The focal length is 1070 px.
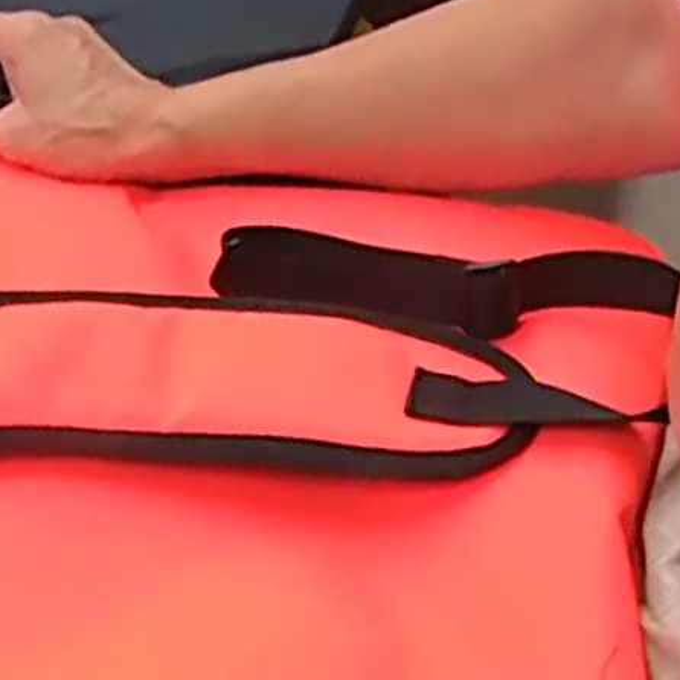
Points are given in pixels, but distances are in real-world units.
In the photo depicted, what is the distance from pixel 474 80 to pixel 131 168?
0.521ft

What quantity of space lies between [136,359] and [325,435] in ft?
0.26

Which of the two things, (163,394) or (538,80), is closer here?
(163,394)

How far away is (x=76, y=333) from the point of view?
410 millimetres

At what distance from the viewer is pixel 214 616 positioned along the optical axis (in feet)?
1.14

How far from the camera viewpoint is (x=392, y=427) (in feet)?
1.26

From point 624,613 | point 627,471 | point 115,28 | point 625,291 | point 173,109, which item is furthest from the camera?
point 115,28

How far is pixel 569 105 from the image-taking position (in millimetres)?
443

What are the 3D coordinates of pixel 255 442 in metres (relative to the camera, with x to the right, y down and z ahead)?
(-0.031, 0.037, 0.383)

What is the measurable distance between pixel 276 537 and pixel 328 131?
0.18 meters

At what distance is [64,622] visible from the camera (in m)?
0.35

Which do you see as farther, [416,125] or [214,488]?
[416,125]

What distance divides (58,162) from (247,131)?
0.09 m

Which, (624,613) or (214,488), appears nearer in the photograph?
(624,613)

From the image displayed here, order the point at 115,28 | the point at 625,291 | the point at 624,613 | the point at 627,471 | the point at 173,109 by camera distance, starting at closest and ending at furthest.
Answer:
the point at 624,613, the point at 627,471, the point at 625,291, the point at 173,109, the point at 115,28

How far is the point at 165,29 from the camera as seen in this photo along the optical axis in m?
0.68

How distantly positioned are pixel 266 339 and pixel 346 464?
0.07 meters

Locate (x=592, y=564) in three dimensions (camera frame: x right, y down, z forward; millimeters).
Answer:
(81, 73, 349)

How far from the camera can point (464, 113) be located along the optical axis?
1.478 feet

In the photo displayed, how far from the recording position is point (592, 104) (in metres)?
0.44

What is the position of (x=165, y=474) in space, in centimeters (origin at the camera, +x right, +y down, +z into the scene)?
(-6.6, 5.1, 39.6)

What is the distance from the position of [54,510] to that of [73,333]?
0.07m

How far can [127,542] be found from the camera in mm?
375
